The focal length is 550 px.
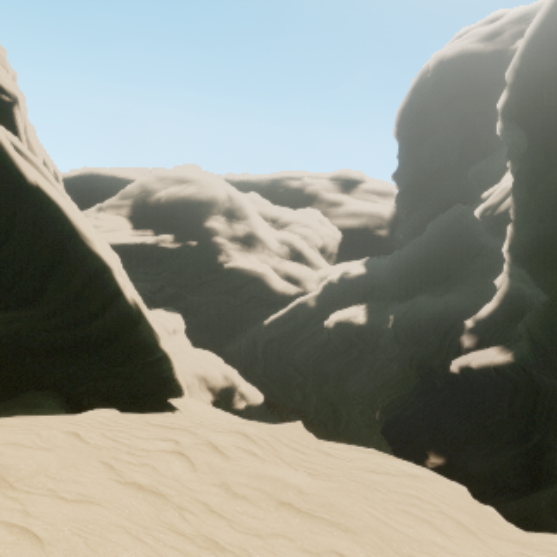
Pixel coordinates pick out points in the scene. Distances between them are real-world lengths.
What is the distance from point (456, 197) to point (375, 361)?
106ft

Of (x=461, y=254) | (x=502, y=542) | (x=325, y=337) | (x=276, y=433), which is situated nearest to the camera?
(x=502, y=542)

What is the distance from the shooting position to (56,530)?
4031 millimetres

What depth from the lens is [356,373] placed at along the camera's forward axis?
5460 cm

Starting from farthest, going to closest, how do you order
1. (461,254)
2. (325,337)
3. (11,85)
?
(325,337) > (461,254) > (11,85)

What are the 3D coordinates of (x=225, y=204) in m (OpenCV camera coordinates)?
(-7.17, -9.83, 70.81)

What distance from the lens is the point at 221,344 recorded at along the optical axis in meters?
72.0

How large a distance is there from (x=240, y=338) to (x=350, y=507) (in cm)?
6313

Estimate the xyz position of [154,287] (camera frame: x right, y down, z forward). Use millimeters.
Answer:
(-15634, 852, 67877)

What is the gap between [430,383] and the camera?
44.8 metres

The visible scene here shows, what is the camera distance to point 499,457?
35.1m

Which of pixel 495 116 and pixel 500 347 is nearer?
pixel 500 347

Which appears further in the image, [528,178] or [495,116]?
[495,116]

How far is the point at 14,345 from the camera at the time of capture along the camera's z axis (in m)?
15.5

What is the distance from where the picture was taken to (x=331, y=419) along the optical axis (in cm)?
5853

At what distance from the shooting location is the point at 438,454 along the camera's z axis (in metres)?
37.8

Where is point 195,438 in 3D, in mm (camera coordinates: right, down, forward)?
(-1079, 1917, 7150)

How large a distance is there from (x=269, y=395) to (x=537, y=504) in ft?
125

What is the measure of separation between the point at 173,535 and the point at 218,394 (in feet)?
144

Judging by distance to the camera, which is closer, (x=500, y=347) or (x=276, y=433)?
(x=276, y=433)

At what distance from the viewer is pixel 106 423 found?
23.4ft

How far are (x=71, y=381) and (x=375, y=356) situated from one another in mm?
39337

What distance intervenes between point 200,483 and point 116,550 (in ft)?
6.53
